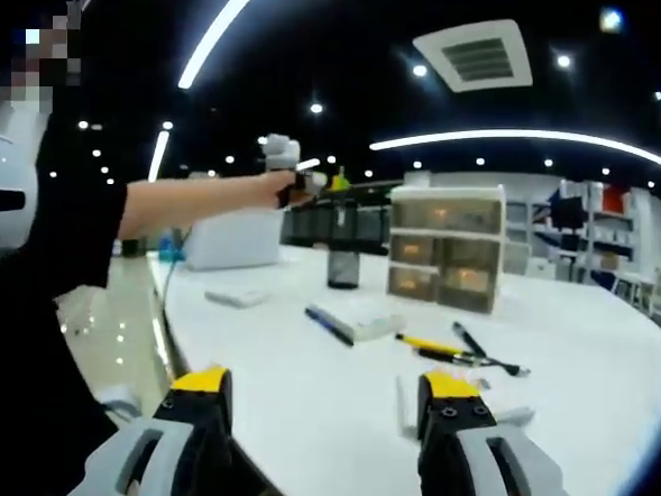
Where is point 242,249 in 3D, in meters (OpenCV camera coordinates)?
(-0.310, 0.003, 0.805)

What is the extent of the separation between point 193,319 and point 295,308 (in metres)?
0.177

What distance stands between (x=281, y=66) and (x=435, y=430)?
3.095 m

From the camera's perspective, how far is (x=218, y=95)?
2584 millimetres

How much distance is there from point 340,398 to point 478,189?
0.379 meters

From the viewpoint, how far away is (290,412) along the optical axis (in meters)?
0.147

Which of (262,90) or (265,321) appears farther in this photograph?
(262,90)

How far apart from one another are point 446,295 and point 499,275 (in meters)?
0.109

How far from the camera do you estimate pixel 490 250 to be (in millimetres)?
335

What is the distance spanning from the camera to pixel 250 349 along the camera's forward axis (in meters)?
0.243

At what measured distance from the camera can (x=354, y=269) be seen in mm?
558

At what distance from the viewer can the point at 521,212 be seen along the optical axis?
366.1 centimetres

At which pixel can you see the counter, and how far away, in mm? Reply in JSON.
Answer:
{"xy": [313, 403], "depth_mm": 160}

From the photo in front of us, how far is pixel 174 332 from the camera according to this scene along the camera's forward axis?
0.838 feet

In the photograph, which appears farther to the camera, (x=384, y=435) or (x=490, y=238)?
(x=490, y=238)

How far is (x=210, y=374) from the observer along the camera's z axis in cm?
8.9

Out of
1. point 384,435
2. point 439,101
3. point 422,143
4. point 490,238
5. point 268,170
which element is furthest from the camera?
point 422,143

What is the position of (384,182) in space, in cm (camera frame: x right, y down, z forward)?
(129.0, -159.2, 549.4)
